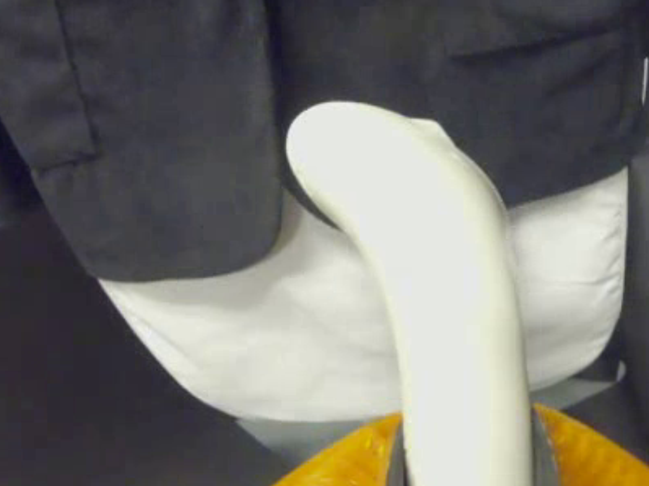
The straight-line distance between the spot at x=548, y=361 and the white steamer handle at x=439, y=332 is 9.2 inches.
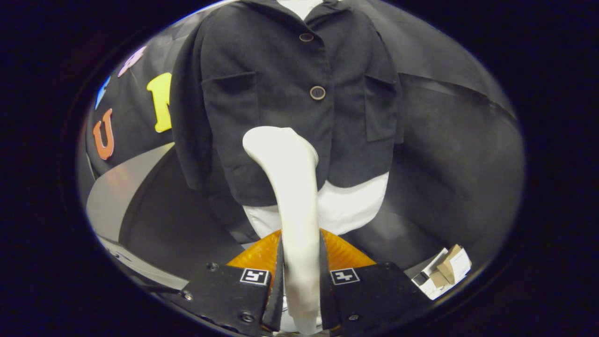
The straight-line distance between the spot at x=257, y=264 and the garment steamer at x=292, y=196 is 2.7 inches.
